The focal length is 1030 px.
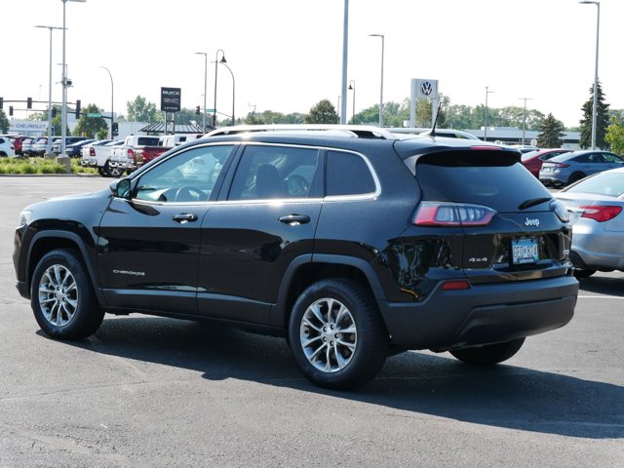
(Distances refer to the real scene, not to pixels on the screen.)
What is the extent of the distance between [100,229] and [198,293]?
1.14 metres

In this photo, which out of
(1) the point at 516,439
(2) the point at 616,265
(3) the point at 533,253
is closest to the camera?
(1) the point at 516,439

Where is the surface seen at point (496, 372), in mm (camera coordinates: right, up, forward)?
(1361, -1023, 7605)

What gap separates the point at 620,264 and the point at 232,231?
6.29 metres

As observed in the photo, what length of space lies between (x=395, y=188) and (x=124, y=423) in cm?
225

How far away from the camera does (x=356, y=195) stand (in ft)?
22.5

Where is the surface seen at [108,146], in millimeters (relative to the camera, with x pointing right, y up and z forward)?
(-9842, 4225, 50000)

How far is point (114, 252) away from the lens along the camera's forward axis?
8.05 m

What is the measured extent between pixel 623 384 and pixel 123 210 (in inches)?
156

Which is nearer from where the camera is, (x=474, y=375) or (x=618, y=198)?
(x=474, y=375)

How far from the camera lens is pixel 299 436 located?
569 cm

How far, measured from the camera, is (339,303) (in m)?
6.80

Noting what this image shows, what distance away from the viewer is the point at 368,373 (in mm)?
6668

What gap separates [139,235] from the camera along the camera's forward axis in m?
7.92

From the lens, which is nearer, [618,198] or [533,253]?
[533,253]

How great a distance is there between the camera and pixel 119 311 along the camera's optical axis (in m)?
8.16

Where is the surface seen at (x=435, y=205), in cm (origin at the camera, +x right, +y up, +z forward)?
(77, 18, 649)

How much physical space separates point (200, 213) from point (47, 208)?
5.46 ft

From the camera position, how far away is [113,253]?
8062mm

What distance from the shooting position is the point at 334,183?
7.00 metres

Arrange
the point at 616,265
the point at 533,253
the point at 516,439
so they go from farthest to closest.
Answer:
1. the point at 616,265
2. the point at 533,253
3. the point at 516,439

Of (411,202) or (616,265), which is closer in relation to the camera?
(411,202)

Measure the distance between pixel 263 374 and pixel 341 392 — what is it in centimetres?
73
